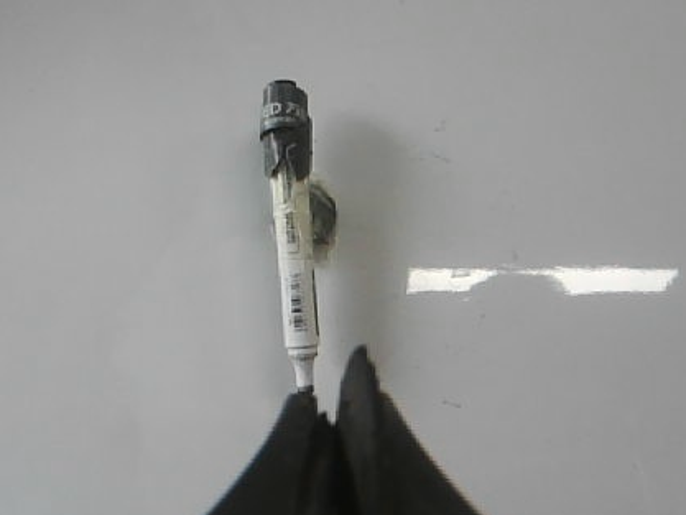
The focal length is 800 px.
The whiteboard seen at (637, 106) vs the marker seen at (292, 262), which is nearer the lens?
The marker
The spot at (540, 338) — depth in centimeters?
35.5 cm
Estimate the camera's range to the spot at (377, 160). In centimeters, please.
36.6 cm
Can you tell me whether the spot at (115, 341) or the spot at (400, 431) is closer to the camera?
The spot at (400, 431)
How much distance lies between the whiteboard seen at (637, 106) and the marker seen at (292, 262), point to point in centimeters?
17.9 cm
In this picture, how far from the camera is the spot at (405, 191) in centimeters?
36.4 cm
how far away is the spot at (423, 428) from the spot at (405, 191)
In centimeters, please.
10.6 cm
